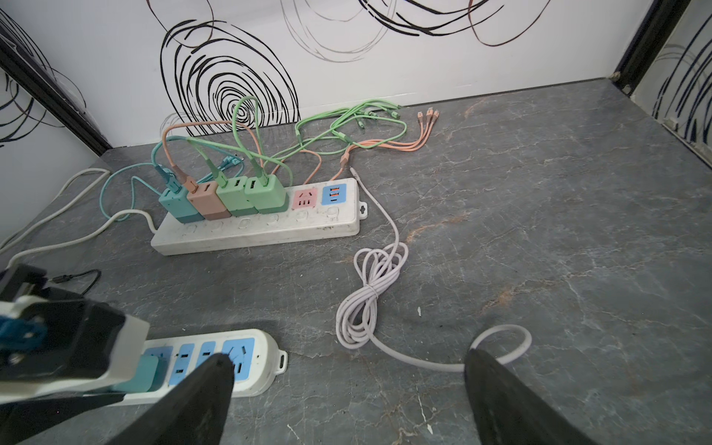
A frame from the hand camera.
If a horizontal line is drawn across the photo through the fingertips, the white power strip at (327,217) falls above it.
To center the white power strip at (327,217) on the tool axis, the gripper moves 3.0 centimetres left and 5.0 centimetres down.
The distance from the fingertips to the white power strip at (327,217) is 23.3 centimetres.
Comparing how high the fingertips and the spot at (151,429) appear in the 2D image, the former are higher.
